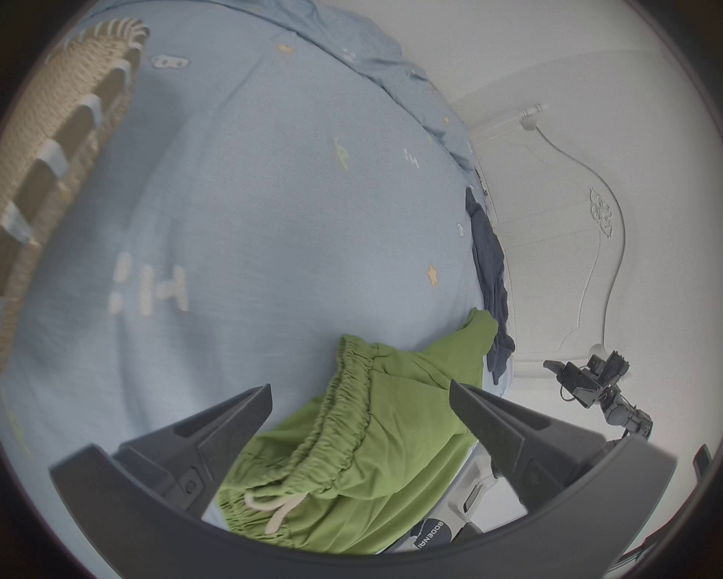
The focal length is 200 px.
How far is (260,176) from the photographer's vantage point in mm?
137

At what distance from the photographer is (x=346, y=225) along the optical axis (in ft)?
0.639

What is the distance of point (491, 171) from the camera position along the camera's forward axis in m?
0.849

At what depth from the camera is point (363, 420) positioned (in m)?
0.120

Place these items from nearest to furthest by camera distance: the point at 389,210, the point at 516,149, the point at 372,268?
1. the point at 372,268
2. the point at 389,210
3. the point at 516,149

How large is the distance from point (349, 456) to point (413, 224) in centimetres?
29.5

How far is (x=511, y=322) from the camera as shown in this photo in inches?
29.78

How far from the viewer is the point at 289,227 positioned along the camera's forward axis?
151 millimetres

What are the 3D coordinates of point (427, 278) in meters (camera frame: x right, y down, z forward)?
(0.103, -0.018, 0.296)

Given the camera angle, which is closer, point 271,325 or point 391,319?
point 271,325

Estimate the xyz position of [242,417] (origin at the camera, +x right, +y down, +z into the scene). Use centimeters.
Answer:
(-4.7, 5.1, 6.1)

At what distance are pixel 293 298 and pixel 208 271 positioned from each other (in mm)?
63

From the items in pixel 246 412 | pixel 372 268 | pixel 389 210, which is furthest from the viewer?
pixel 389 210

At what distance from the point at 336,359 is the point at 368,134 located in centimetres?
31.6

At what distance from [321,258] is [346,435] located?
0.138 m

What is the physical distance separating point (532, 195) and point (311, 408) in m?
1.156

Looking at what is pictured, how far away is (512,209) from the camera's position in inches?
30.40

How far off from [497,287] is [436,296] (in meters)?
0.531

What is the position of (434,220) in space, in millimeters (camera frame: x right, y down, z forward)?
(140, -134, 352)

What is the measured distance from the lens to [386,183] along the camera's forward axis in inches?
10.24

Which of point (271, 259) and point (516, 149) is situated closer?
point (271, 259)

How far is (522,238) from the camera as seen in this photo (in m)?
0.737

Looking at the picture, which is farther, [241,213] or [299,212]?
[299,212]
